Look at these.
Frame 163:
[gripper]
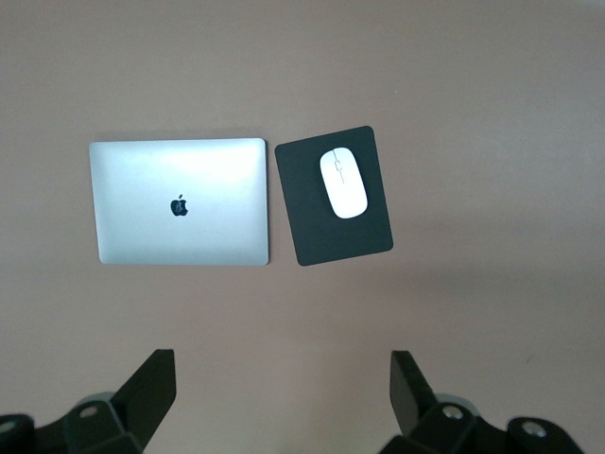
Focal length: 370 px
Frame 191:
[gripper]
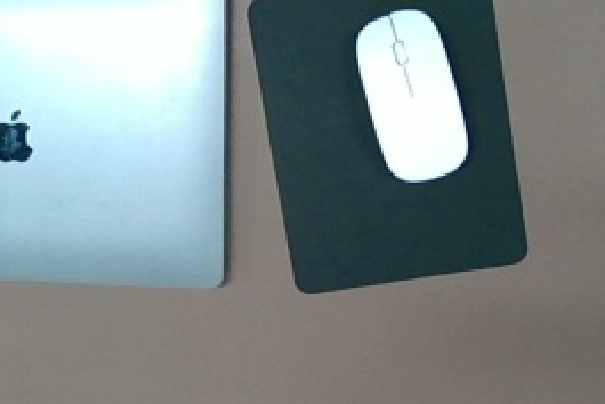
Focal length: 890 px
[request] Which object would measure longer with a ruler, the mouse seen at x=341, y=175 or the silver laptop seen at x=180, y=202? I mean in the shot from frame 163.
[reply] silver laptop
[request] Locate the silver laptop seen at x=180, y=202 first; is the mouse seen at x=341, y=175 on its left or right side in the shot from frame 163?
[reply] right
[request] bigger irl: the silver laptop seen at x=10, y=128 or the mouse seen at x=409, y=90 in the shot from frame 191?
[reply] silver laptop
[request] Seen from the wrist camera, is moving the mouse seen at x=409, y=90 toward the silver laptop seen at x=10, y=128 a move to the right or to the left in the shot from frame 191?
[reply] left
